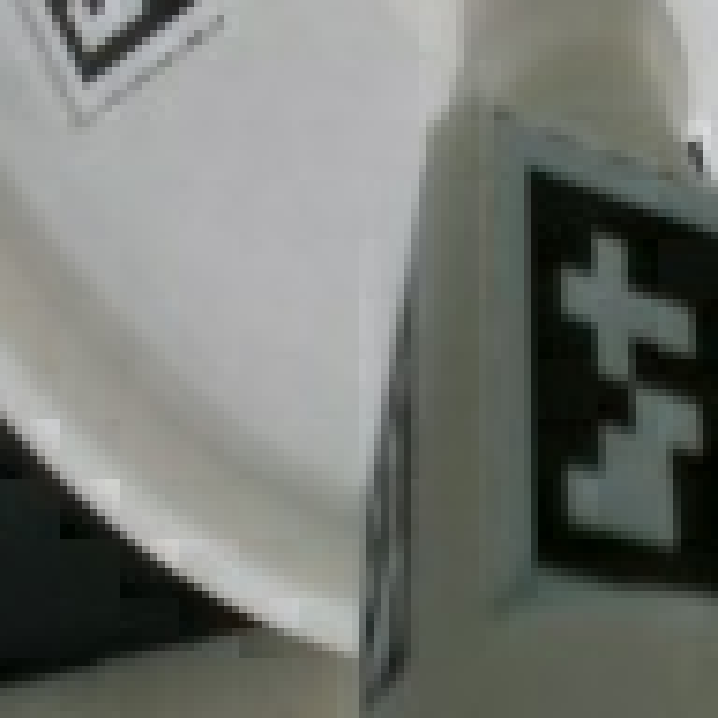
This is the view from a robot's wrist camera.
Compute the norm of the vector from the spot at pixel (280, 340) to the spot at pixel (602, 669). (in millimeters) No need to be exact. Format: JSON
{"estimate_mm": 137}

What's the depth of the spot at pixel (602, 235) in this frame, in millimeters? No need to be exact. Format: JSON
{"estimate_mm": 85}

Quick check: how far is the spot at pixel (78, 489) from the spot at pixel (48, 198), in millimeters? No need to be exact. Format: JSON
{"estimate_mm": 38}

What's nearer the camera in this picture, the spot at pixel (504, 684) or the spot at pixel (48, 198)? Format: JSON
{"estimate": "spot at pixel (504, 684)"}

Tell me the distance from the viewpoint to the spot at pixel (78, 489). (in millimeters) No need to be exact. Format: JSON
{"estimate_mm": 225}

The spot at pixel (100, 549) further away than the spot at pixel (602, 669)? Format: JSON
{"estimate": true}

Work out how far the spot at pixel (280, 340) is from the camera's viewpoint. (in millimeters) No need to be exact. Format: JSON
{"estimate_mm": 206}

